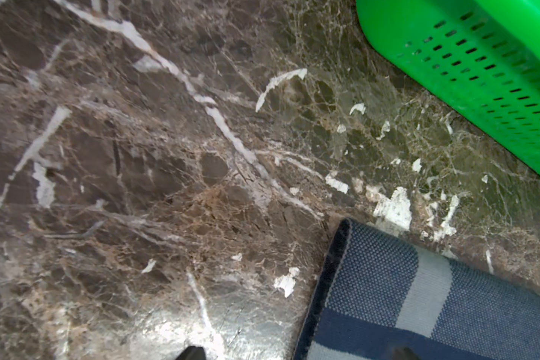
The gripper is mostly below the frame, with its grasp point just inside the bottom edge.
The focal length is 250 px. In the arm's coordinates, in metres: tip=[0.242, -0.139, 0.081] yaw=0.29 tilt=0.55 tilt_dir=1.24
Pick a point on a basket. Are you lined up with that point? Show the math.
Basket: pixel (500, 51)
Spot straight below the gripper: (261, 298)
Gap right in the picture ≈ 0.097 m
Gap up in the picture ≈ 0.120 m
Picture right, in the arm's axes = (cos(yaw), sin(yaw)) = (cos(0.29), sin(0.29)) = (0.958, 0.286)
Picture up, in the arm's axes = (-sin(yaw), cos(yaw)) = (-0.286, 0.958)
Move = gap right × picture right + gap up × picture up = 0.097 × (0.958, 0.286) + 0.120 × (-0.286, 0.958) = (0.059, 0.143) m
Goal = tip + move = (0.242, -0.139) + (0.059, 0.143) = (0.301, 0.004) m
Length of the move = √(0.059² + 0.143²) = 0.155 m
Lined up (within 0.02 m)? 0.155 ≥ 0.02, so no
